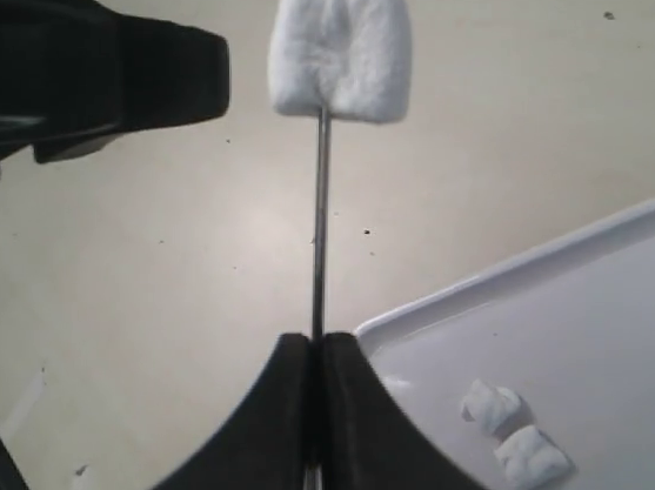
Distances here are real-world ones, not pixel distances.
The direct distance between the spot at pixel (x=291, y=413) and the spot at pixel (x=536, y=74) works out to 349 millimeters.
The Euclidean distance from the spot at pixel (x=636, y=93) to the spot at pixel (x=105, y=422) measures 442 millimeters.
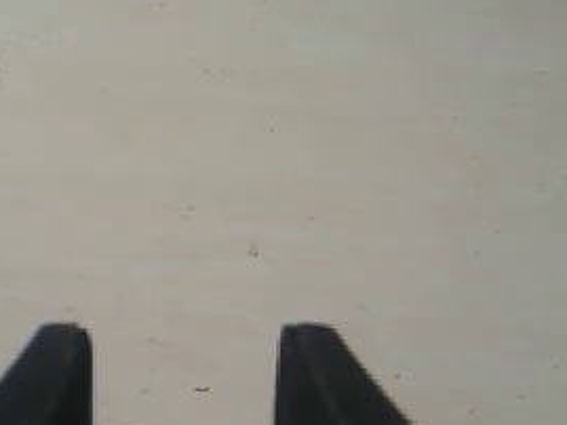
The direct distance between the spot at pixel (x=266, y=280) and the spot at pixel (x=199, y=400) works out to 67 millimeters.
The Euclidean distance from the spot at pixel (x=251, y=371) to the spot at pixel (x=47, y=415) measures 278 millimeters.
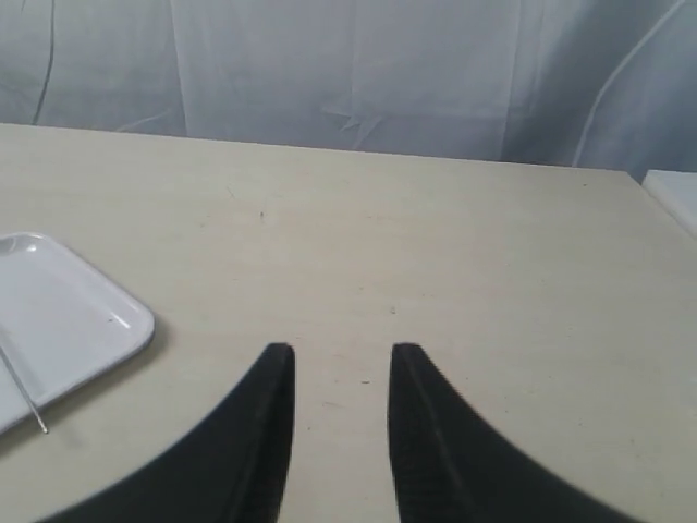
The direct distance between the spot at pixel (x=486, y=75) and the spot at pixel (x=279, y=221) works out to 390 millimeters.
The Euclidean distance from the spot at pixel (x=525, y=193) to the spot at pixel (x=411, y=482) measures 549 millimeters.
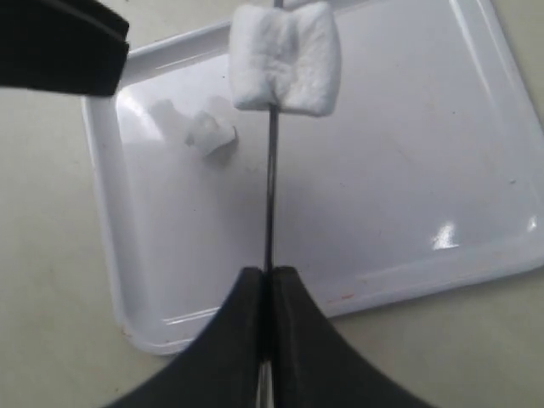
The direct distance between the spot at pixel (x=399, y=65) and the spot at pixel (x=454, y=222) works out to 98 millimeters.
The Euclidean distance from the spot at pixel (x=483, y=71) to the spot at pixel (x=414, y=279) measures 125 millimeters.
